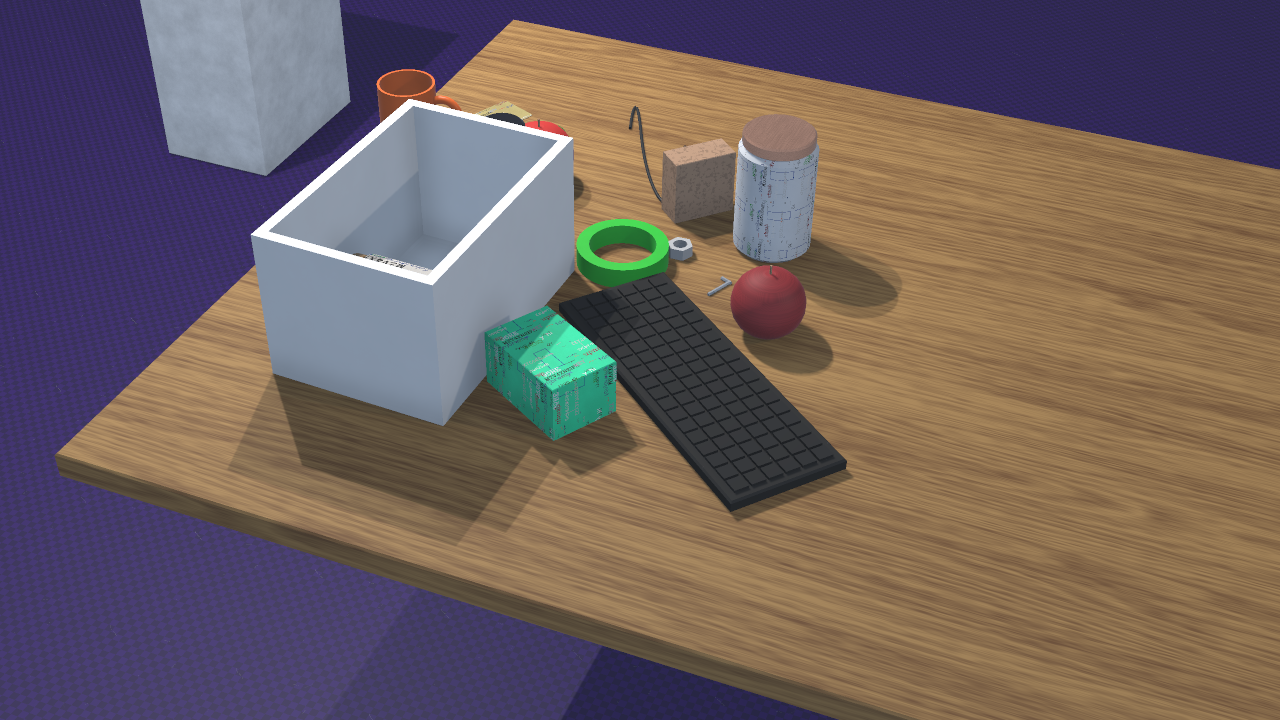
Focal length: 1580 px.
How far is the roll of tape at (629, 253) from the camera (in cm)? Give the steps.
Physical size ≈ 10.2 cm
Edge pixels: (577, 253), (668, 253)
Size in pixels = 668 − 577 = 91 px
Depth = focal length × physical size / size in pixels = 1580 × 10.2 / 91 = 177.1 cm
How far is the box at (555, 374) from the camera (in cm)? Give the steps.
Physical size ≈ 13.9 cm
Edge pixels: (500, 325), (602, 417)
Size in pixels = √((602 − 500)² + (417 − 325)²) = 137 px
Depth = focal length × physical size / size in pixels = 1580 × 13.9 / 137 = 160.3 cm
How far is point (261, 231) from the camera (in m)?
1.53
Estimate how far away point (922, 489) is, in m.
1.50
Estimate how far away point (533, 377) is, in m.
1.53
